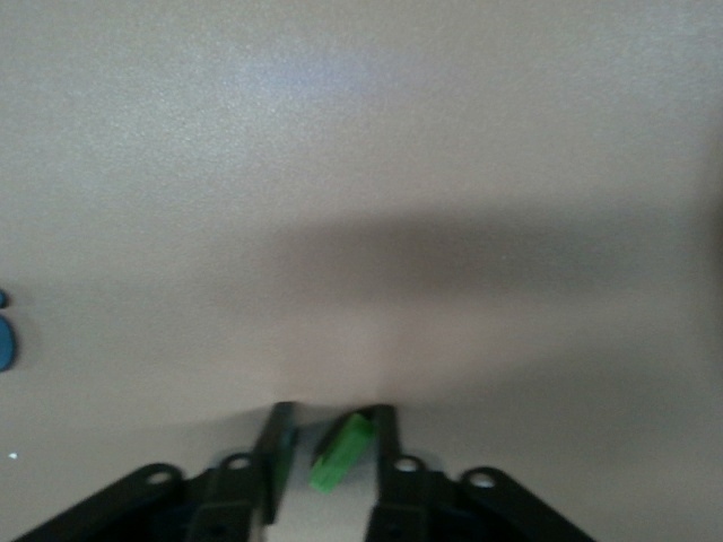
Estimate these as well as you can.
> need distance the point at (336, 95) to the point at (604, 169)
Give it in inches.
3.5 in.
> need distance the point at (610, 507) to the point at (635, 523)
Give it in inches.
0.5 in.
> need distance the point at (487, 445) to the point at (484, 501)
Give it in inches.
2.3 in.
> The point at (635, 523) closer than 3 in to the lens?
Nope.
